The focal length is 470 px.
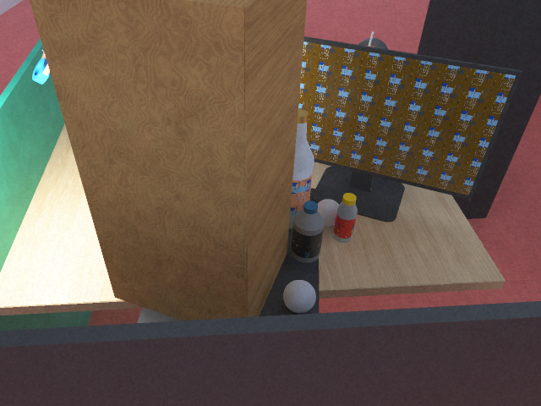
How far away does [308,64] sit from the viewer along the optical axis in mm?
1106

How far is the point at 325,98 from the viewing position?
3.747 ft

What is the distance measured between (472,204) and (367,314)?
1.805m

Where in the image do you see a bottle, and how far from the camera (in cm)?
(346, 218), 108.9 cm

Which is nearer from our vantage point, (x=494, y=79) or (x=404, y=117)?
(x=494, y=79)

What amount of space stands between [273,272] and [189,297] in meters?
0.200

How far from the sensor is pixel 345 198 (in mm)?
1073

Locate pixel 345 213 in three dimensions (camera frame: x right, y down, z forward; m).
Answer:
(0.169, 0.024, 1.083)

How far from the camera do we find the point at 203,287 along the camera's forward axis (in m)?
0.855

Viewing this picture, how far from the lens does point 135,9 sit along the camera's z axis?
1.816 ft

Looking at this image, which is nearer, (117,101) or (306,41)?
(117,101)

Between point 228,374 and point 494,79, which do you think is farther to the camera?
point 494,79

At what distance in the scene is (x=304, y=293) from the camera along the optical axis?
93.9cm

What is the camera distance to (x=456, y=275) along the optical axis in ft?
3.525

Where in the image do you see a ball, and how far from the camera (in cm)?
[299, 296], 93.7 cm

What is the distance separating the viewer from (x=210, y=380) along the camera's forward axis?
21.17 inches

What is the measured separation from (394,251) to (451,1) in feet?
4.156

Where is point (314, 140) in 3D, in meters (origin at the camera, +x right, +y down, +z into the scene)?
(0.112, -0.160, 1.227)

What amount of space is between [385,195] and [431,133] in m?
0.226
